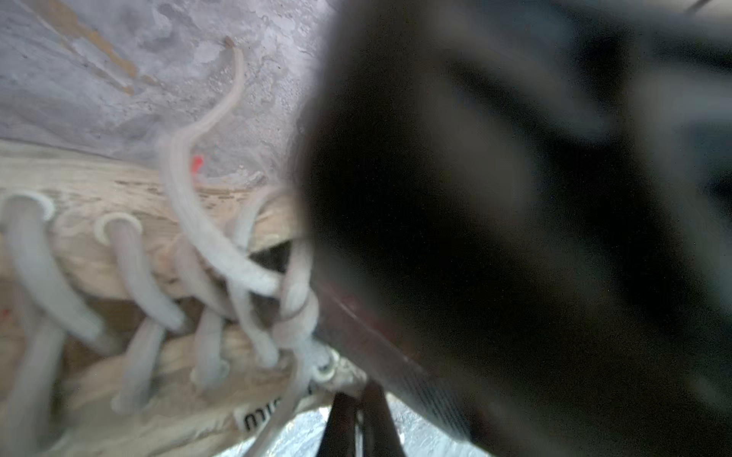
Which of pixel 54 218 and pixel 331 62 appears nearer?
pixel 54 218

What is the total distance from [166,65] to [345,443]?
0.157 m

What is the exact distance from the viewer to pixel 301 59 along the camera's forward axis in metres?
0.171

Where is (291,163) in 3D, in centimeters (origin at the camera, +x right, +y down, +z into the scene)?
(-4.2, -4.0, 15.8)

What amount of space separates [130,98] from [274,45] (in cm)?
8.6

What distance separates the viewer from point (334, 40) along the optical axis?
7.60 inches

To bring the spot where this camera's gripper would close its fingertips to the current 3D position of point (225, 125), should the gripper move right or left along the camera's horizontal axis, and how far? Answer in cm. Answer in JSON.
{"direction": "left", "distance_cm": 7.0}

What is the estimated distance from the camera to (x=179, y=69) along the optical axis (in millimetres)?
121

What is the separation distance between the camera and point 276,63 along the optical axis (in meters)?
0.157

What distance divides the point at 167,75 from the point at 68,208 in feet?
0.301

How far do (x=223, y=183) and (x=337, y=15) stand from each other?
0.522 ft

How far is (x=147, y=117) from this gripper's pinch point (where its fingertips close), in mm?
136

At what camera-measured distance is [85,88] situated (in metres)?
0.099

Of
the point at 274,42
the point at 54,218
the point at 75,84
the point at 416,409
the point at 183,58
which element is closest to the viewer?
the point at 54,218

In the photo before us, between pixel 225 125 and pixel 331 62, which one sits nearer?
pixel 225 125

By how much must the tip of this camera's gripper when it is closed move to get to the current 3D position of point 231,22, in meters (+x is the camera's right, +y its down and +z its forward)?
(-0.070, -0.159, 0.045)

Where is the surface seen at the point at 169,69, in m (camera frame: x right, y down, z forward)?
(-0.088, -0.072, 0.119)

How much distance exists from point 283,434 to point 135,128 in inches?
5.21

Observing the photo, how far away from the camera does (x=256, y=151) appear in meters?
0.143

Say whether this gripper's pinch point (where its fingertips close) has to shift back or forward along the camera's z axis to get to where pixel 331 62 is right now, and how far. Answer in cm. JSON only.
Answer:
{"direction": "forward", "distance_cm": 9.4}

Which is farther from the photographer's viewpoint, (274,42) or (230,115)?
(274,42)

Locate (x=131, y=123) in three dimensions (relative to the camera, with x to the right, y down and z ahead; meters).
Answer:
(-0.095, -0.044, 0.107)

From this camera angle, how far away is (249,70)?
0.145 meters

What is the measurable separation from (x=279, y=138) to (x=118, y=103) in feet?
0.232

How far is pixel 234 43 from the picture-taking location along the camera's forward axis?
5.53 inches

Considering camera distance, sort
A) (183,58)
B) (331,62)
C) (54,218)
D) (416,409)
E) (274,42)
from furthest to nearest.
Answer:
1. (331,62)
2. (274,42)
3. (183,58)
4. (416,409)
5. (54,218)

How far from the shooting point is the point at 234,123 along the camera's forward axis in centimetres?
13.7
